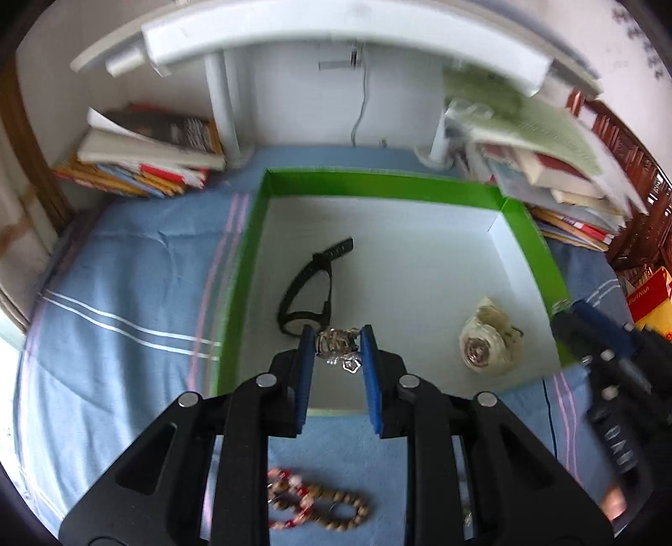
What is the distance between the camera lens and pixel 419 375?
19.3 cm

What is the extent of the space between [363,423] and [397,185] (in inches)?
8.46

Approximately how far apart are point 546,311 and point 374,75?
1.318ft

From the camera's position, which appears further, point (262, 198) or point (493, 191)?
point (493, 191)

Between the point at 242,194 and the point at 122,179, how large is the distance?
0.665 ft

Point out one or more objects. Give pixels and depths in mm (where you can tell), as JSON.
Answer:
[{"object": "blue cloth", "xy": [125, 294], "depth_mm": 218}, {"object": "white shelf", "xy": [336, 34]}, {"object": "silver charm chain", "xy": [338, 346]}, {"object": "black watch", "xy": [308, 289], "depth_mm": 233}, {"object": "green box", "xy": [378, 181], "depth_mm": 236}]

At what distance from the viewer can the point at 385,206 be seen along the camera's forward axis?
10.28 inches

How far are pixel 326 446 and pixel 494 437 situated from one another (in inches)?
5.92

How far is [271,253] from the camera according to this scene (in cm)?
23.3

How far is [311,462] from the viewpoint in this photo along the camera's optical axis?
0.150 meters

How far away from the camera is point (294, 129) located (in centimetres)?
40.6

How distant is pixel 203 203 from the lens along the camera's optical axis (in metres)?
0.294

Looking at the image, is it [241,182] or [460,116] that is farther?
[241,182]

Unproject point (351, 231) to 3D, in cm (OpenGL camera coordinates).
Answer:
(1.7, 3.7, -27.3)

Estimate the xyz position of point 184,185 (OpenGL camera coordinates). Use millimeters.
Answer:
(-211, 113, -303)

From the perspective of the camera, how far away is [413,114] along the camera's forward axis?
38.6 cm

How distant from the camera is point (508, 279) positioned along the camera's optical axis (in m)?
0.251

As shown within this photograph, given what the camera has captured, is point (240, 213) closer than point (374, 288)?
No
